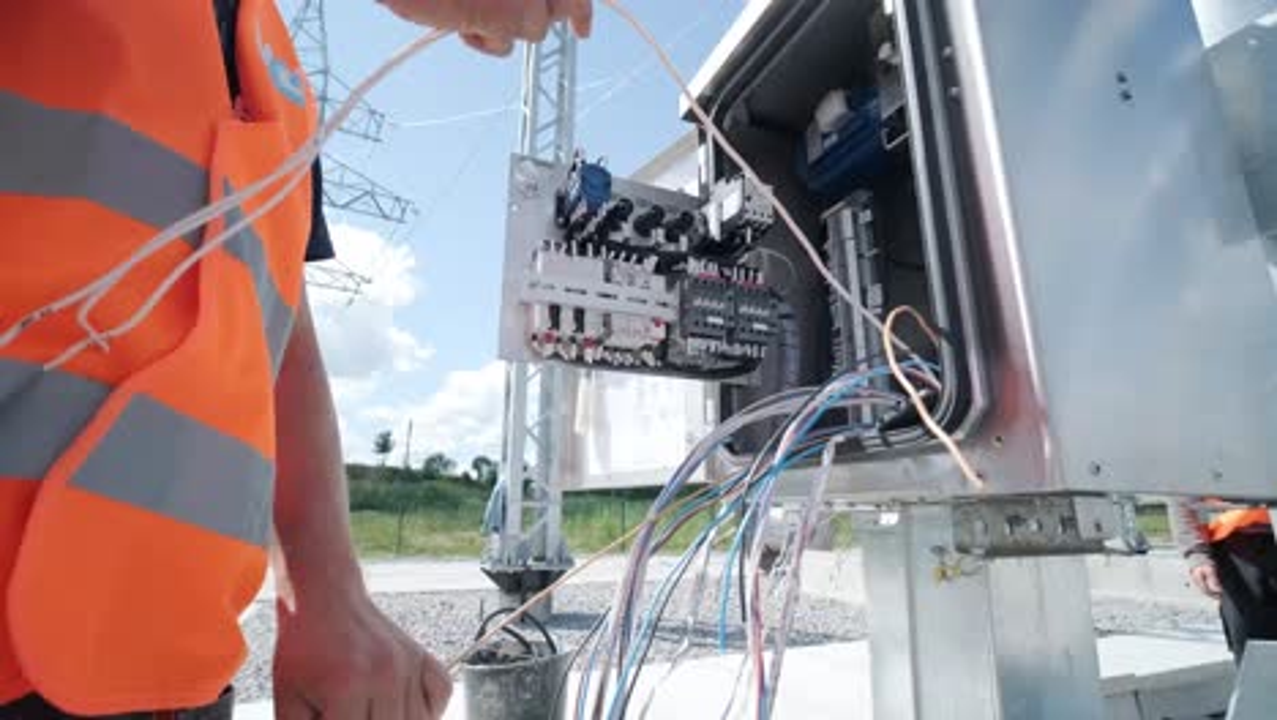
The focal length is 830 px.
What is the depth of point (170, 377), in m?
0.562
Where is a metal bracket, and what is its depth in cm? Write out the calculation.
Location: (1046, 527)
Edges: (953, 527), (1136, 527)
Apparent size = 1136 - 953 = 183 px
Physical size ≈ 20.0 cm
Distance from the camera = focal length · physical size / apparent size = 830 · 20.0 / 183 = 90.7 cm
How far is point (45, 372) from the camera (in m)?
0.528
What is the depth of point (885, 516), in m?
1.112
